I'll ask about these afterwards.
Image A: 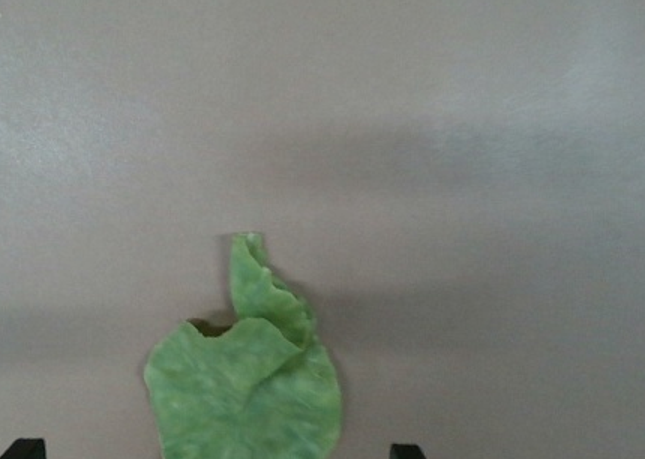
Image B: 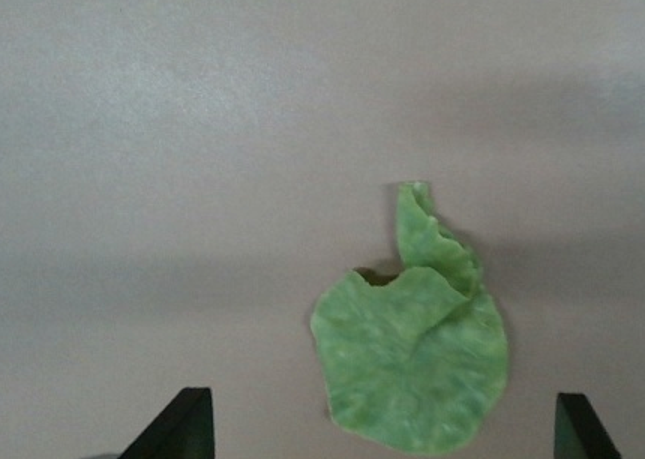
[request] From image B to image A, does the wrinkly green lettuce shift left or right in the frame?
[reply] Left
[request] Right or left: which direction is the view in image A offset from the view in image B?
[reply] Right
